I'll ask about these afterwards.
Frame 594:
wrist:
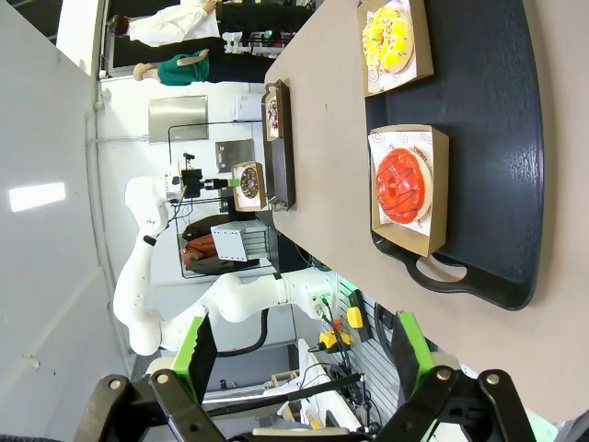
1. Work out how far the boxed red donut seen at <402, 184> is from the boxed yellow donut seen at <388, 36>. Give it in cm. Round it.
about 19 cm
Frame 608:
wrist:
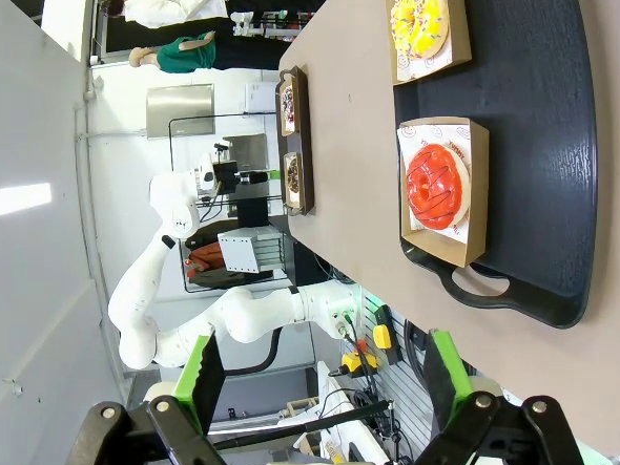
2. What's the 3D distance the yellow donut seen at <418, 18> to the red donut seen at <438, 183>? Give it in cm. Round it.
about 19 cm
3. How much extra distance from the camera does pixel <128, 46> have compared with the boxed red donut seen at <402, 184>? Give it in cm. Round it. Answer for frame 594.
about 327 cm
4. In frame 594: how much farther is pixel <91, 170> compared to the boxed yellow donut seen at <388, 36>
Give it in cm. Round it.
about 315 cm
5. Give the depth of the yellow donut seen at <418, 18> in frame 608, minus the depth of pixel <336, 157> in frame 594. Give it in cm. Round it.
-29 cm
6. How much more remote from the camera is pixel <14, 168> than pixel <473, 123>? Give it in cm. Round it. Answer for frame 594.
about 154 cm
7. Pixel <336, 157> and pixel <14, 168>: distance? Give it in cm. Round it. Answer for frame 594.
about 252 cm
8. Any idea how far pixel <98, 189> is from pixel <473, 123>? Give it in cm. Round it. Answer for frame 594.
about 433 cm
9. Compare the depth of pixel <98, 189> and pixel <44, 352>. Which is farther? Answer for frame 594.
pixel <98, 189>
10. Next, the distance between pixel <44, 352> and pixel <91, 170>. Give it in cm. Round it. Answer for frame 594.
about 235 cm
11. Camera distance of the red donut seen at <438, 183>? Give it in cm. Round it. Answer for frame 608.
about 38 cm
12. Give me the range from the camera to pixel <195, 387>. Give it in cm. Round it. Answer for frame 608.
about 10 cm
